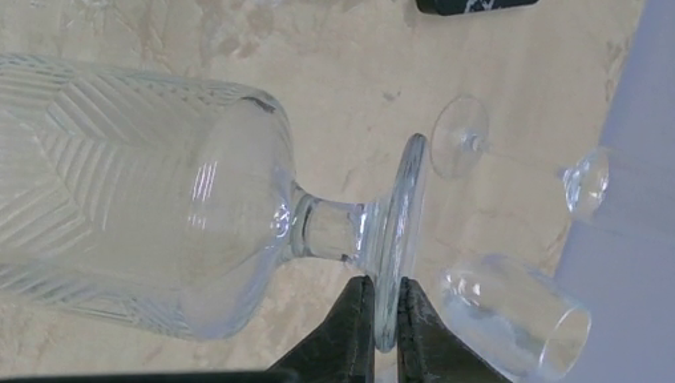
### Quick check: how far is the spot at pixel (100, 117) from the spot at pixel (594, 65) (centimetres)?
59.7

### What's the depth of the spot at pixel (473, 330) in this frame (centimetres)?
36.2

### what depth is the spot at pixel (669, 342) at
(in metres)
0.606

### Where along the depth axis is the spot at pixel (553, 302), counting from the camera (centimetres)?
33.6

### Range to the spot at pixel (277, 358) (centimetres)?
44.6

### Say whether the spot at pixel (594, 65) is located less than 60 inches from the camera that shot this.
Yes

